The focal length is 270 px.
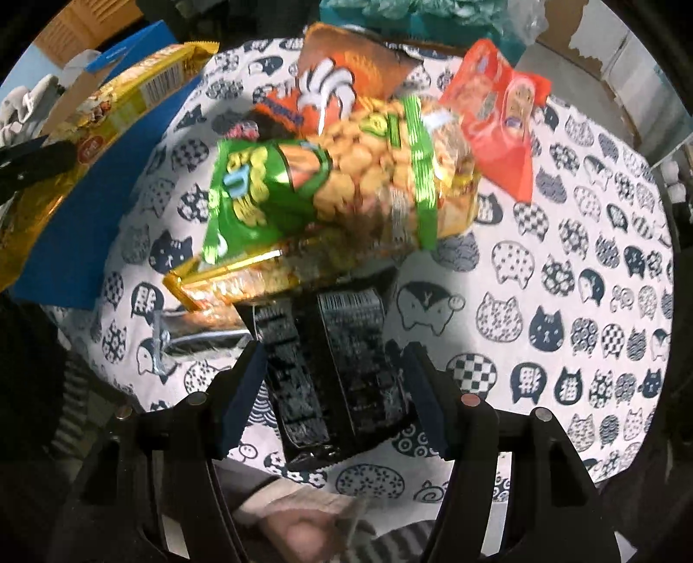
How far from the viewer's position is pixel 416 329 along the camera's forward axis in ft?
0.563

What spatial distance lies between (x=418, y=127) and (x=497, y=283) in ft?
0.418

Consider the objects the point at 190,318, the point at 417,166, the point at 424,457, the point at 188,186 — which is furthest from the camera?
the point at 188,186

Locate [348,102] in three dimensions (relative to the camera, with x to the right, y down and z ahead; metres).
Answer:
(0.008, -0.108, 0.136)

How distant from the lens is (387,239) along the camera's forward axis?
11.8 cm

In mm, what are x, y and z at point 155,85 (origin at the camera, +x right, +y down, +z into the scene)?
(-106, -115, 98)

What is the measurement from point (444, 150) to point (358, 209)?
0.066 m

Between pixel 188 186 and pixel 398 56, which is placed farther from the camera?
pixel 188 186

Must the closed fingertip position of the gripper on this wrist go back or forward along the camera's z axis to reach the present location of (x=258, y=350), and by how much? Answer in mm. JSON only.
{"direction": "back", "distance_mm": 20}

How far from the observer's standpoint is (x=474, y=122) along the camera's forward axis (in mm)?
170

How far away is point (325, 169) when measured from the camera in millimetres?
104

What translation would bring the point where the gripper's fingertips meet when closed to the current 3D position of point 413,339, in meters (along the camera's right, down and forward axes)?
(0.051, 0.003, 0.041)

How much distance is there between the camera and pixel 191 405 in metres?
0.069

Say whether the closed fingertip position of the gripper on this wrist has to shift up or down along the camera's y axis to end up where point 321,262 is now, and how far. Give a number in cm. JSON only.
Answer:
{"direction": "up", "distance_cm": 4.7}

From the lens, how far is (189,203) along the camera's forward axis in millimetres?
192

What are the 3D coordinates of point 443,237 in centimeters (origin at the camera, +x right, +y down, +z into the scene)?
(8.0, -3.2, 18.5)

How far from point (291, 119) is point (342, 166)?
0.077 meters

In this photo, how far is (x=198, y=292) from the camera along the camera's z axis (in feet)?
0.500

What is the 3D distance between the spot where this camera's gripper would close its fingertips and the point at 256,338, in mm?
41

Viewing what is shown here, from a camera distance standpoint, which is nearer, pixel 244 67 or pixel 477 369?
pixel 477 369

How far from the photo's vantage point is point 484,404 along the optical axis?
0.069m

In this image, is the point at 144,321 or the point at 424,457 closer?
the point at 424,457

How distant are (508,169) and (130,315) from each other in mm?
333

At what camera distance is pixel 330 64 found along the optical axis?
0.419 feet

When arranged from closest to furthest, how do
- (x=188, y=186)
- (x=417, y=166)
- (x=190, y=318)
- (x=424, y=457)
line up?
(x=417, y=166), (x=424, y=457), (x=190, y=318), (x=188, y=186)
